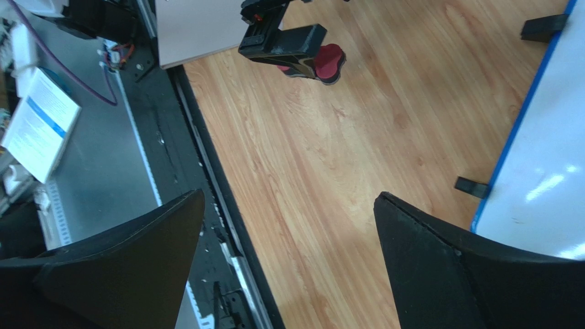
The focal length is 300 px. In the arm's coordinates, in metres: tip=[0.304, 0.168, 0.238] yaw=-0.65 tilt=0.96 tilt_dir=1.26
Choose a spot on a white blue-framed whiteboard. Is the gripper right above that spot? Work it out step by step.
White blue-framed whiteboard: at (529, 217)
Where the gripper would land: (372, 176)
Error right in the image: about 0.136 m
Error up in the image: about -0.029 m
Image right, in the arm's axes = (cos(yaw), sin(yaw)) = (cos(-0.65), sin(-0.65)) = (0.796, -0.605)
Image up, in the arm's axes = (-sin(yaw), cos(yaw)) = (0.605, 0.796)
Move = error right * image right + error up * image up = 0.136 * (0.796, -0.605) + (-0.029) * (0.605, 0.796) = (0.091, -0.105) m
New position = tip + move = (0.304, 0.168) + (0.091, -0.105) = (0.395, 0.063) m
Length of the move = sqrt(0.091^2 + (-0.105)^2) = 0.139 m
Lined up (within 0.02 m)? 0.139 >= 0.02, so no
